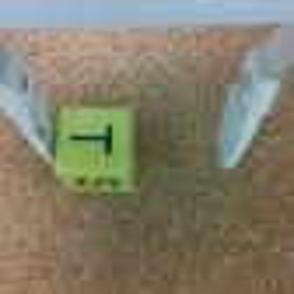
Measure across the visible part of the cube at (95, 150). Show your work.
Physical size ~ 3.5 cm
Edge pixels: (57, 150), (134, 150)
Apparent size = 134 - 57 = 77 px
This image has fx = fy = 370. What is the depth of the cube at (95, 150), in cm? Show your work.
Distance from the camera = focal length * physical size / apparent size = 370 * 3.5 / 77 = 16.8 cm
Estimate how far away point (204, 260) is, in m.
0.185
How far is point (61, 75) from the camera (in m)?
0.223
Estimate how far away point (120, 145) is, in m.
0.172
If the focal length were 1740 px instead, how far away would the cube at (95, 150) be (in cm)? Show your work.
Distance from the camera = focal length * physical size / apparent size = 1740 * 3.5 / 77 = 79.1 cm
